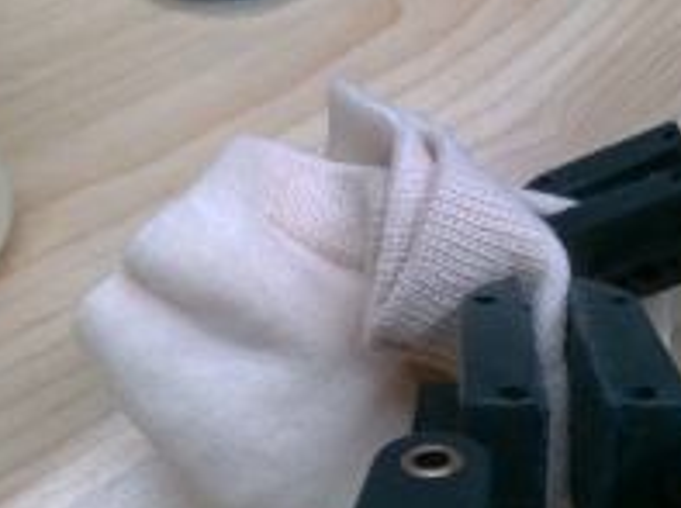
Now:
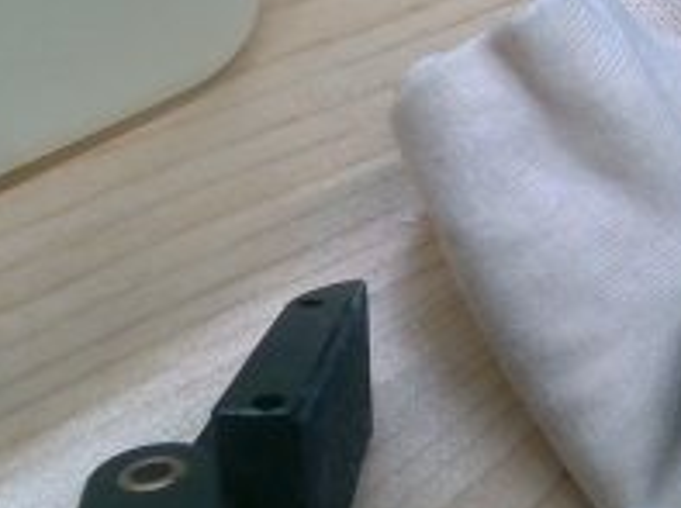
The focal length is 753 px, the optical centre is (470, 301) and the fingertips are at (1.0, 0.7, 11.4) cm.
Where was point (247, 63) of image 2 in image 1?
[7, 266]
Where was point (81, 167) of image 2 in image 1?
out of view
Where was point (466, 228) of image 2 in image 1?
[142, 423]
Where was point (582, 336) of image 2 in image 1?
[252, 496]
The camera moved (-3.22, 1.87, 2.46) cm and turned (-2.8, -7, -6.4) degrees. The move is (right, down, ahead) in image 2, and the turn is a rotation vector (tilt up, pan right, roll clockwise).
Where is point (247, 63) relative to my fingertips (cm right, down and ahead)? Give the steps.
Same point in image 1: (7, 266)
Lens distortion: small
With the camera's turn undone = (7, 266) rotated by (2.8, 7, 6.4) degrees = (132, 189)
Parallax in y = 189 - 63 = 126 px
Pixels from centre = 189 - 301 = -112 px
Depth = (focal length · move down - pixels from centre · move ahead) / parallax = (753 · 1.87 - (-112) · 2.46) / 126 = (1408.11 - (-275.52)) / 126 = 1683.63 / 126 = 13.4 cm
Right of the camera = (x - centre x) · depth / focal length = (247 - 470) · 13.4 / 753 = -4.0 cm
Down from the camera = (y - centre y) · depth / focal length = (63 - 301) · 13.4 / 753 = -4.2 cm
From the fingertips = (right, down, depth) - fingertips = (-4.0, -4.2, 13.4) - (1.0, 0.7, 11.4) = (-5.0, -4.9, 2.0) cm
Between the fingers? no
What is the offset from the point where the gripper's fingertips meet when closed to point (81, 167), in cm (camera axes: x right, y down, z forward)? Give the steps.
Same point in image 1: out of view, so can't triangulate
Depth by eye ≈ 12.6 cm
Right of the camera = (x - centre x) · depth / focal length = (81 - 470) · 12.6 / 753 = -6.5 cm
Down from the camera = (y - centre y) · depth / focal length = (167 - 301) · 12.6 / 753 = -2.2 cm
From the fingertips = (right, down, depth) - fingertips = (-6.5, -2.2, 12.6) - (1.0, 0.7, 11.4) = (-7.5, -2.9, 1.2) cm
Between the fingers? no
